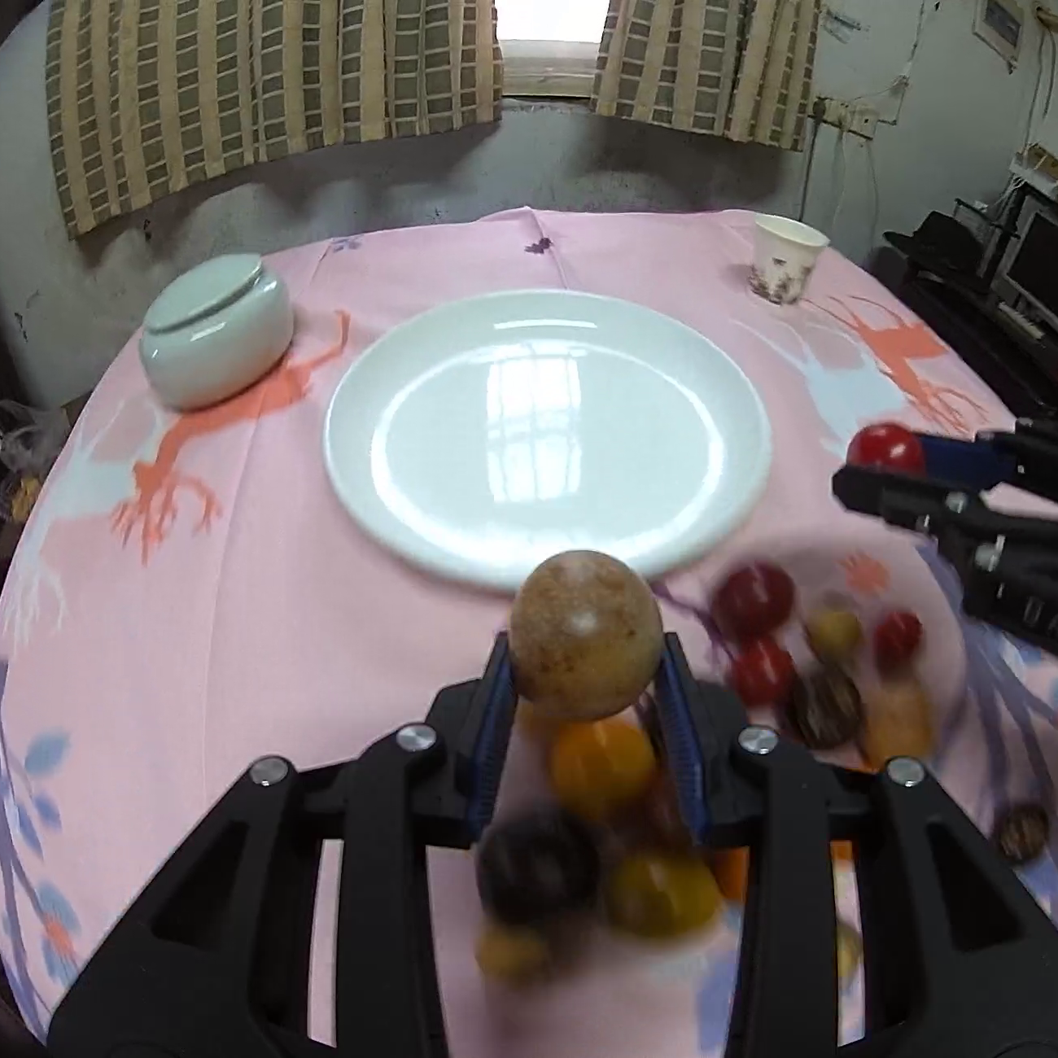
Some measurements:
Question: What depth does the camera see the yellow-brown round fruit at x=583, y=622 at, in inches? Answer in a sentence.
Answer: The yellow-brown round fruit at x=583, y=622 sits 4.1 in from the camera.

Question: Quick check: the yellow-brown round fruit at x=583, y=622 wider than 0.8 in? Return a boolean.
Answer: True

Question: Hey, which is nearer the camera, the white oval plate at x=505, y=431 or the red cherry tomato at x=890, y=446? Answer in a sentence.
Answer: In the comparison between the white oval plate at x=505, y=431 and the red cherry tomato at x=890, y=446, the closer to the camera is the red cherry tomato.

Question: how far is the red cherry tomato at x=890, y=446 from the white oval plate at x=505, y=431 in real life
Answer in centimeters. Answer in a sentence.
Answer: The vector from the white oval plate at x=505, y=431 to the red cherry tomato at x=890, y=446 has a length of 21.3 cm.

